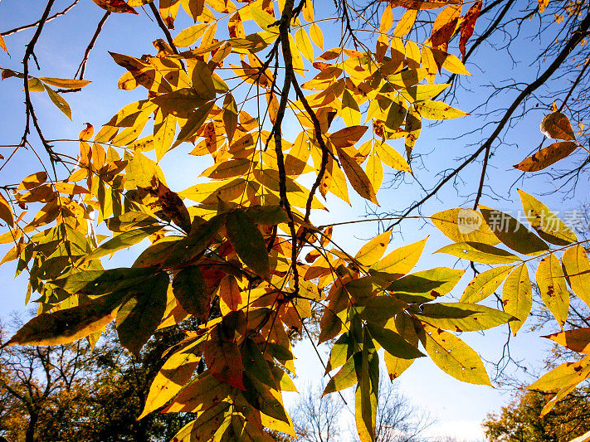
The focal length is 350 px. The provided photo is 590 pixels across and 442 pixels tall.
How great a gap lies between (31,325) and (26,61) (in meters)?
1.14

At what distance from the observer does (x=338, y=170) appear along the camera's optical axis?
3.36 feet

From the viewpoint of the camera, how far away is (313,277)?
80 centimetres

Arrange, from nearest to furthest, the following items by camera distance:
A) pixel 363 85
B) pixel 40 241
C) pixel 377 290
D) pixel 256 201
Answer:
pixel 377 290 < pixel 256 201 < pixel 363 85 < pixel 40 241

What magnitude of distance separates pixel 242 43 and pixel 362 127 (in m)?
0.36

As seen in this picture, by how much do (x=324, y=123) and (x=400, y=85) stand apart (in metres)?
0.29

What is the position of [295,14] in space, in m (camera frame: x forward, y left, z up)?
(1.09, 0.00, 0.64)

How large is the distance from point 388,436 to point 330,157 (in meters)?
19.9

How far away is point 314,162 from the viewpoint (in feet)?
3.79

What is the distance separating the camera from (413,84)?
1.05m

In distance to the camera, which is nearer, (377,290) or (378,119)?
(377,290)

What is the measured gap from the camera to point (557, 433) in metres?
11.9

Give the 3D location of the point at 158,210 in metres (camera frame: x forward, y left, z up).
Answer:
(0.75, 0.29, 0.02)

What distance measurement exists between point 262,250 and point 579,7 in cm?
390

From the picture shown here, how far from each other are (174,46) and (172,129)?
0.27 m

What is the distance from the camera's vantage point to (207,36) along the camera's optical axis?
119 centimetres

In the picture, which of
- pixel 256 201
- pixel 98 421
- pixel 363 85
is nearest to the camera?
pixel 256 201

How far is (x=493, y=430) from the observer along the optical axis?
18.5 meters

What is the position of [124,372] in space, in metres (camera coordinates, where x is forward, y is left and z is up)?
(14.35, 6.83, -6.09)

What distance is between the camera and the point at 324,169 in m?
0.90

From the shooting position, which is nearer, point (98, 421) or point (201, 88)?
point (201, 88)

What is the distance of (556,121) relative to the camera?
2.42 ft

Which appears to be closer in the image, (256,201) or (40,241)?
(256,201)
